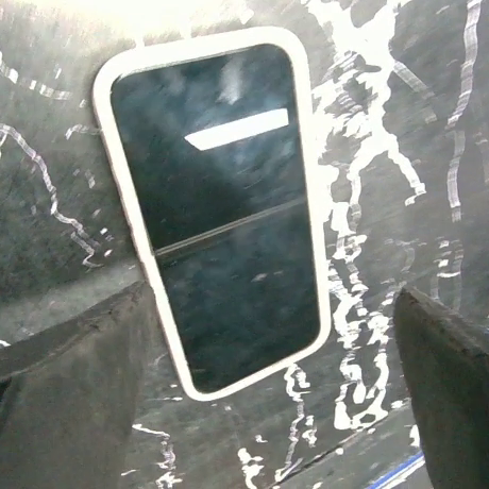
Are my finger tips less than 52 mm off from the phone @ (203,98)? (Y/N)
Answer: N.
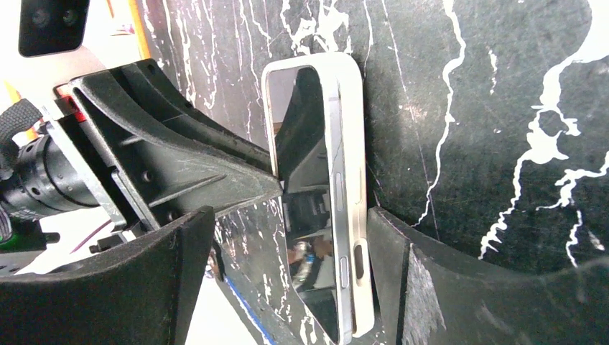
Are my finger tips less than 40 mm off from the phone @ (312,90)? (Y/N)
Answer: N.
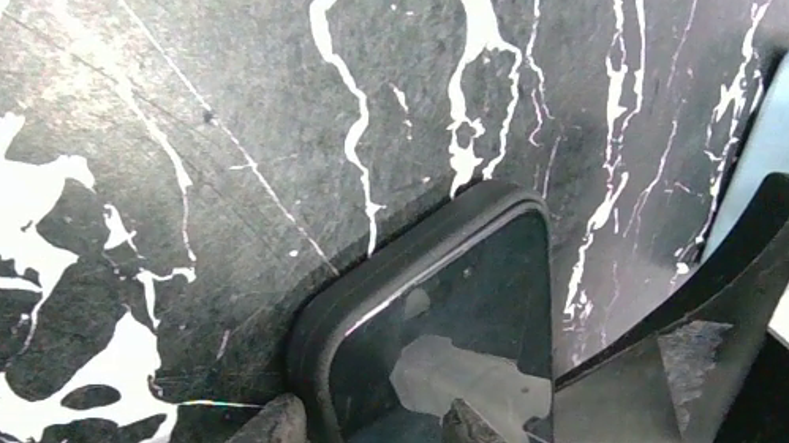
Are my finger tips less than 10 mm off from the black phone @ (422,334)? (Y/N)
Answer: N.
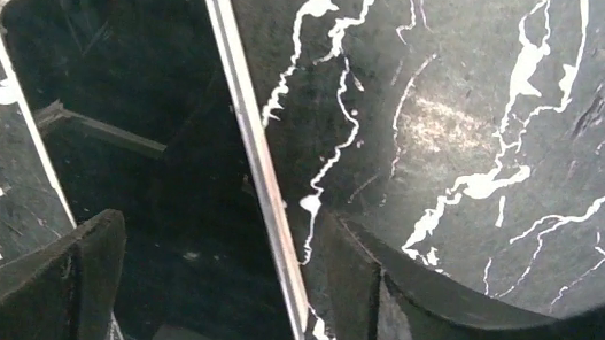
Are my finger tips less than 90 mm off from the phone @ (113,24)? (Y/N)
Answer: Y.
